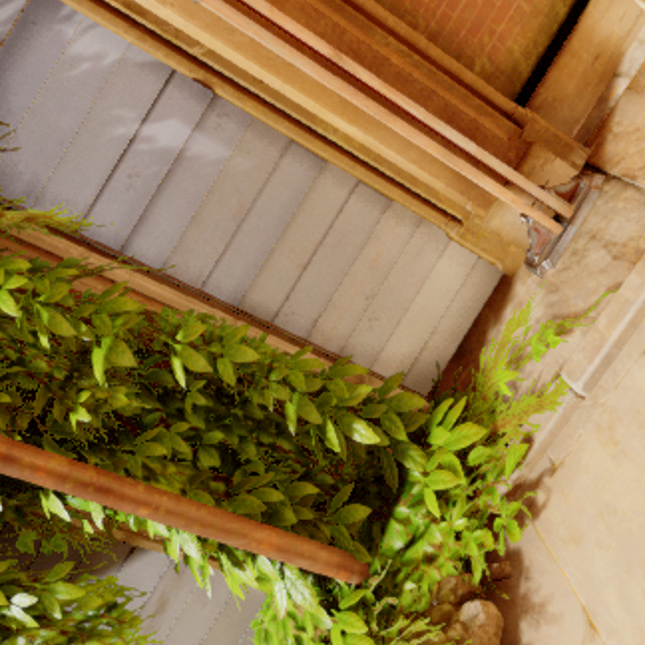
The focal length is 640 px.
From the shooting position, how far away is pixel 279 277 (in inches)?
175

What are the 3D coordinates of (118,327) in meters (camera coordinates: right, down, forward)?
(-1.13, -0.01, 3.87)

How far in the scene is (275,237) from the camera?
434 centimetres

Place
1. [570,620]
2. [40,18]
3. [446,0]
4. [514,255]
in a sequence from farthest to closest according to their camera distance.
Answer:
[514,255] → [446,0] → [40,18] → [570,620]

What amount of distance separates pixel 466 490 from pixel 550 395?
2.58 ft

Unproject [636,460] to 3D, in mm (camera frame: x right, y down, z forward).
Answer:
(1587, 678, 3218)

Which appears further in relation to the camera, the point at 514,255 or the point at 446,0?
the point at 514,255

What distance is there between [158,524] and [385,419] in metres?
1.48

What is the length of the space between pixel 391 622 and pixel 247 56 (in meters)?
3.42

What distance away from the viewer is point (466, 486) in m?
4.08

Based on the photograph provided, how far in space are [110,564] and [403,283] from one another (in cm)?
280

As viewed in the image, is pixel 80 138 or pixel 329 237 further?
pixel 329 237

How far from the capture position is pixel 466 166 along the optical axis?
388 centimetres

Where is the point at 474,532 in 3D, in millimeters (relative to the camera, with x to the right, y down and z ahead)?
(910, 1177, 3916)

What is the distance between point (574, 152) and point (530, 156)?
0.46 m

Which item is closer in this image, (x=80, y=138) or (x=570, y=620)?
(x=570, y=620)

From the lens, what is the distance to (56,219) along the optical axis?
380cm

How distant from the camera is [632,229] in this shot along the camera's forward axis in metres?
3.71

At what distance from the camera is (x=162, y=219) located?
4.16 m

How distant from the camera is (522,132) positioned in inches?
165

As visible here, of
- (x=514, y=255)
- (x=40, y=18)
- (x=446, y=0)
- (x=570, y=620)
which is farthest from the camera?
(x=514, y=255)

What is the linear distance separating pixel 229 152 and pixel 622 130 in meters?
2.72

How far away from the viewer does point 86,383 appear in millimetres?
3933
